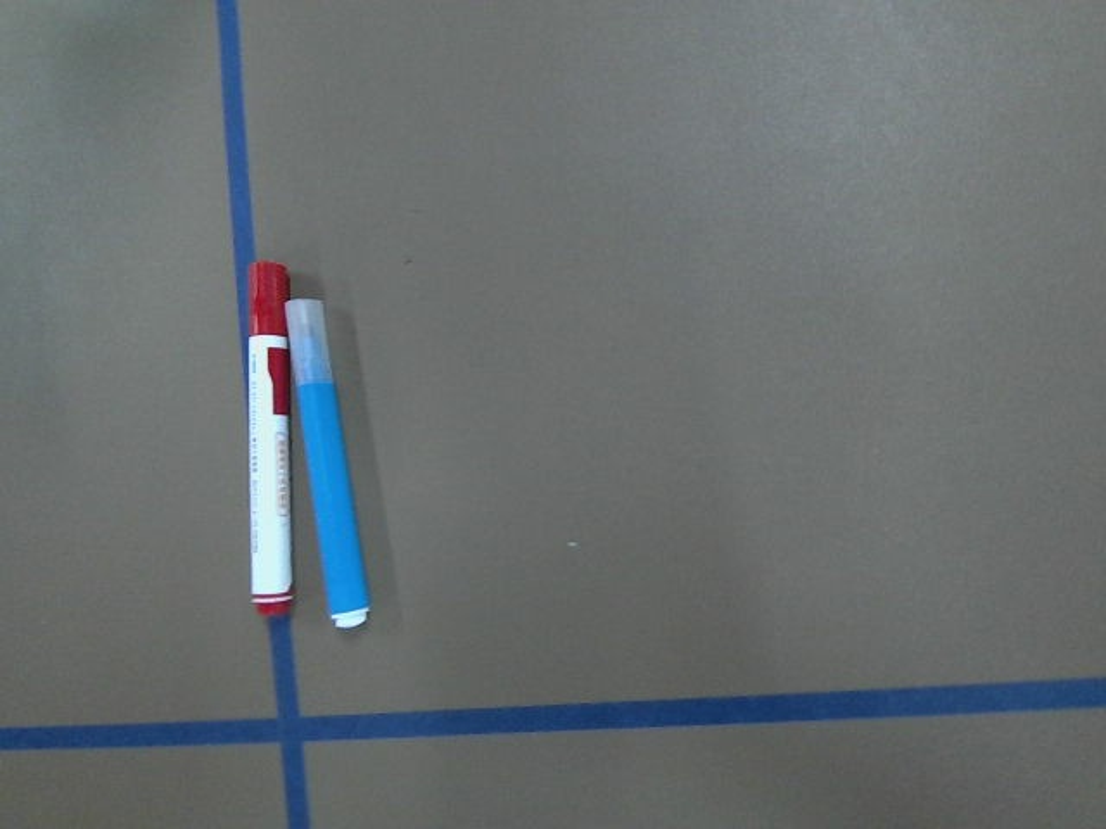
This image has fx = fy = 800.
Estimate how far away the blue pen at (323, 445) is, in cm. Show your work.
Real span ≈ 13.3 cm
Edge pixels: (300, 299), (352, 626)
Apparent span = √((352 − 300)² + (626 − 299)²) = 331 px
Depth = focal length × real span ÷ apparent span = 800 × 13.3 ÷ 331 = 32.1 cm
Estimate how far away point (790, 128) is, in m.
0.299
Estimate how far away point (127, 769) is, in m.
0.340
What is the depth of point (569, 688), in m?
0.302
